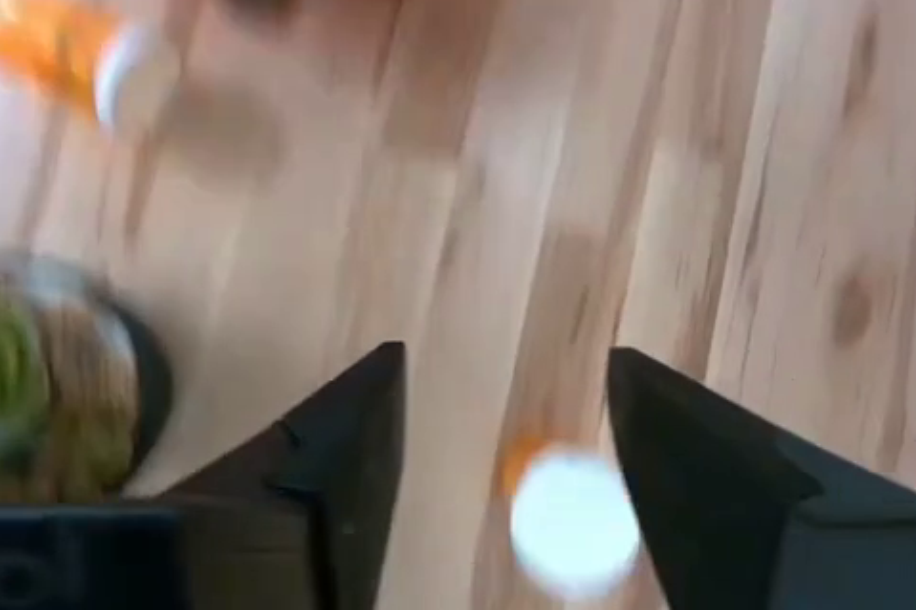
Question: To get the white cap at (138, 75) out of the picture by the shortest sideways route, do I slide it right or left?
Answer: left

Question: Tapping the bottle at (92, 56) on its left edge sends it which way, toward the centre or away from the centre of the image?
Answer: toward the centre

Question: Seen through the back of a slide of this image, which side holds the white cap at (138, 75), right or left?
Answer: right

